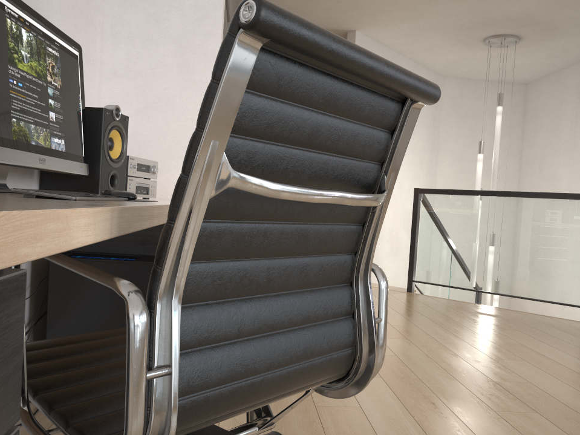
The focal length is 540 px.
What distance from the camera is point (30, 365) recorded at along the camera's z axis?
0.90 metres

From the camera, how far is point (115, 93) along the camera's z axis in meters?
2.74

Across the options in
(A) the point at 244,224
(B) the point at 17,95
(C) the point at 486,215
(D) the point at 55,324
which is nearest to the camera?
(A) the point at 244,224

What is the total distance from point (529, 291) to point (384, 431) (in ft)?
10.2

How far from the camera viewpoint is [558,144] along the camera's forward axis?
22.3 ft

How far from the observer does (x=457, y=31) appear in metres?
5.66

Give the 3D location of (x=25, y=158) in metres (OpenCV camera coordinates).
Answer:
(-0.73, -0.16, 1.47)

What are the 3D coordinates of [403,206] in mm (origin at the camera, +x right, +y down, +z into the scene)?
(1467, -140, 6927)

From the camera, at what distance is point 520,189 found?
25.2 ft

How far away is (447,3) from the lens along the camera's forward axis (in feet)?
16.2

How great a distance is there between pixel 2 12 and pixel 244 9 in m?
1.10

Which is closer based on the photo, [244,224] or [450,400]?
[244,224]

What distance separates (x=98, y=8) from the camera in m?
2.65

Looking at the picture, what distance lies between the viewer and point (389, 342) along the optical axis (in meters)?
3.14

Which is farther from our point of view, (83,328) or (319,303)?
(83,328)

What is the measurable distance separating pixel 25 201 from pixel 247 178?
0.99ft

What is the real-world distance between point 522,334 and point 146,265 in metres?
2.71

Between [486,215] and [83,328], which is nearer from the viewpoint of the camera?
[83,328]

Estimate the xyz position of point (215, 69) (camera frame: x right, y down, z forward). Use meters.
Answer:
(-0.09, -0.17, 0.61)

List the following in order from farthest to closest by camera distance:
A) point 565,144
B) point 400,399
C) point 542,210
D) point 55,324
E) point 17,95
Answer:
1. point 565,144
2. point 542,210
3. point 400,399
4. point 55,324
5. point 17,95

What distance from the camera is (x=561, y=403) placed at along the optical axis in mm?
2266

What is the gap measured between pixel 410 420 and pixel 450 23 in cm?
456

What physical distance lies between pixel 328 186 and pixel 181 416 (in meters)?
0.41
